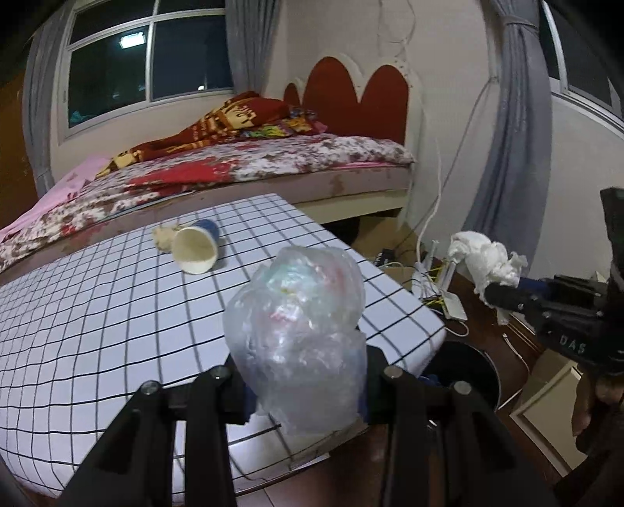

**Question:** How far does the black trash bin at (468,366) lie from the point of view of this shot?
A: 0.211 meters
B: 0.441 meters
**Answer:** B

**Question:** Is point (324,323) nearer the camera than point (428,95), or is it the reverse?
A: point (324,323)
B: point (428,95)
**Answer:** A

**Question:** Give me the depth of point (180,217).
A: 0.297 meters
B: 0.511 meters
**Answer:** B

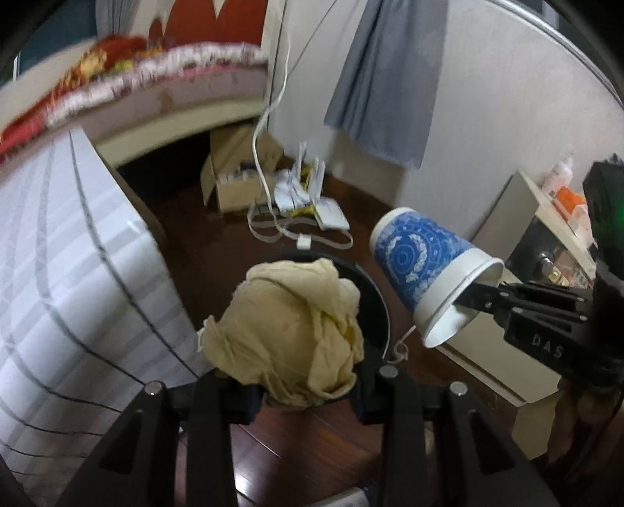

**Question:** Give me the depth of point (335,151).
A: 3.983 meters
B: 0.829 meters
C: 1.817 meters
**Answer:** B

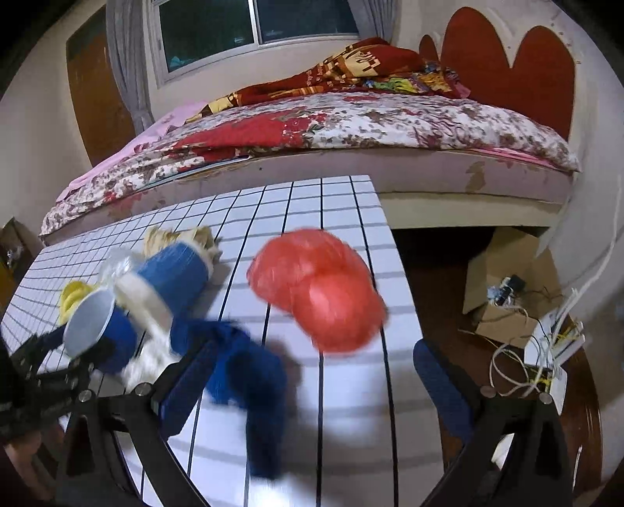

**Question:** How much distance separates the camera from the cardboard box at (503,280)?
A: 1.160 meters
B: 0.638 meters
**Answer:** B

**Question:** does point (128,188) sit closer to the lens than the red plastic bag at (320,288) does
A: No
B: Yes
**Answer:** A

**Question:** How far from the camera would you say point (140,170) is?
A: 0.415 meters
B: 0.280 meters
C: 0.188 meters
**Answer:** A

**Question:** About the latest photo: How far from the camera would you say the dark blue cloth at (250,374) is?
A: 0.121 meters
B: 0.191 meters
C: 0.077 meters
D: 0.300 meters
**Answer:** A

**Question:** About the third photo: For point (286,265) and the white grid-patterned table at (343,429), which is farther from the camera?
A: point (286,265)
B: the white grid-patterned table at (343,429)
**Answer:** A

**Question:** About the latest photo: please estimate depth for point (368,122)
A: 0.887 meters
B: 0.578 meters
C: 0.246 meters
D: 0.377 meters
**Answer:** D

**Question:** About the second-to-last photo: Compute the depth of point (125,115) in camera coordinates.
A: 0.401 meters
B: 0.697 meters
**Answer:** A

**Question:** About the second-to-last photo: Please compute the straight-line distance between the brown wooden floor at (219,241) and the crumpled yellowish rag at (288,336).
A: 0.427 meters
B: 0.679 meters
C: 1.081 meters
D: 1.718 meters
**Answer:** B

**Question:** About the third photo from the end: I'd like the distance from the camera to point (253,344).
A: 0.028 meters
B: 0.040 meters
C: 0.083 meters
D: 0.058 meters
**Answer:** C

